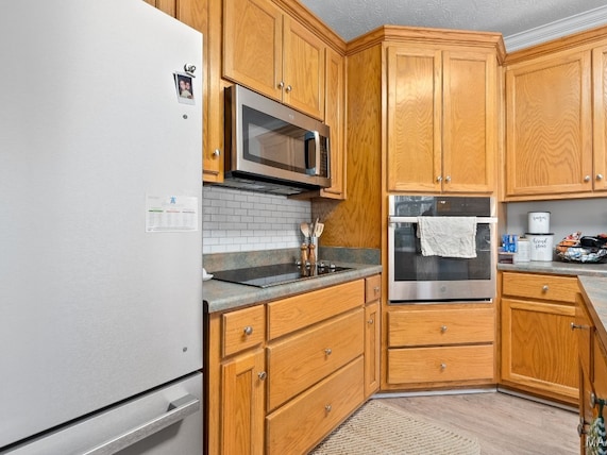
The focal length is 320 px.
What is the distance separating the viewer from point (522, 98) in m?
2.30

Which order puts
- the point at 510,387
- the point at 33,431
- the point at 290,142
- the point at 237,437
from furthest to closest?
the point at 510,387, the point at 290,142, the point at 237,437, the point at 33,431

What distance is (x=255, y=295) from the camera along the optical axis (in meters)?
1.24

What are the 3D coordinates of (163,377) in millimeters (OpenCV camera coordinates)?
(-401, 432, 933)

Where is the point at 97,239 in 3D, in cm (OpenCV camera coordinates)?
(-50, 3, 79)

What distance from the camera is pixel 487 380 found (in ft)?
7.00

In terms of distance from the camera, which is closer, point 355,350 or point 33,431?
point 33,431

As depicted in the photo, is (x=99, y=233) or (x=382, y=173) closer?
(x=99, y=233)

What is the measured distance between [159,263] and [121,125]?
1.24ft

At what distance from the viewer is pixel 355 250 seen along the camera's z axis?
2.24 m

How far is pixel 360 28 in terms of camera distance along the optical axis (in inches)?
94.6

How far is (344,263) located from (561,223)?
1718mm

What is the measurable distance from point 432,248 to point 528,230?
0.97 m

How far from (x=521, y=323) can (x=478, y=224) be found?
71 centimetres

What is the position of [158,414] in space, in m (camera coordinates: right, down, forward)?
(-0.41, 0.53, 0.92)

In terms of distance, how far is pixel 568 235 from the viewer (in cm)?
233

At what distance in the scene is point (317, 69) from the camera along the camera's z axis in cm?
204

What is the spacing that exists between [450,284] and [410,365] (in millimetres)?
599

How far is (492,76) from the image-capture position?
2.14 m

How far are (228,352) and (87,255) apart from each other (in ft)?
1.91

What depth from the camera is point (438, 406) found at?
2.01 m

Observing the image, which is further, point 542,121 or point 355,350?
point 542,121

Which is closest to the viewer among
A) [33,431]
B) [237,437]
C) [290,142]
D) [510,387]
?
[33,431]
